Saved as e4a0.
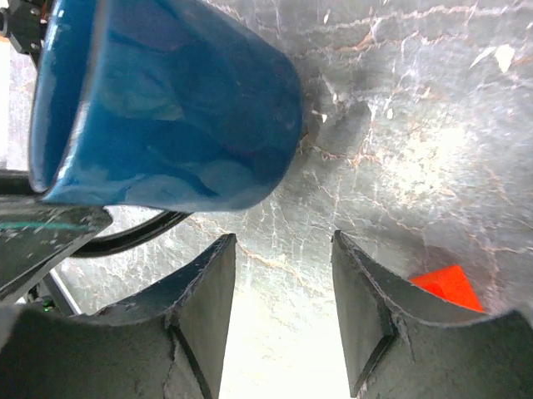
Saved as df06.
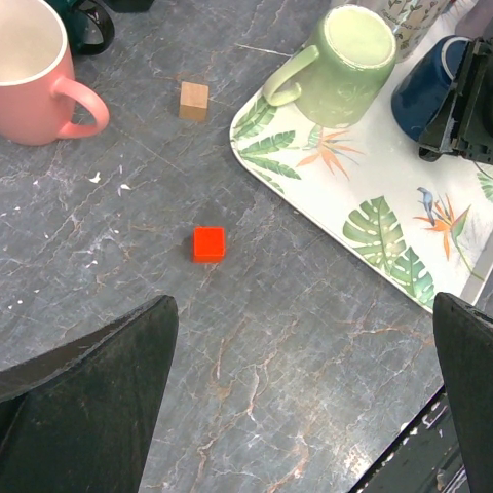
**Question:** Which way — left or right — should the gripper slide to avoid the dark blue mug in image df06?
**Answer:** left

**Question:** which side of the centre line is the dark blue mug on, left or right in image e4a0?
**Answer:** left

